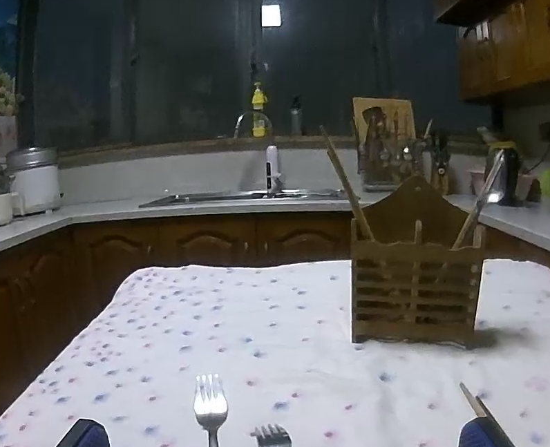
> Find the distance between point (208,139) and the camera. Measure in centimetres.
Looks like 200.6 centimetres.
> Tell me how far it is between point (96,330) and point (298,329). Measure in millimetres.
They're about 269 millimetres apart.
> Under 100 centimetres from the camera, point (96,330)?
Yes.
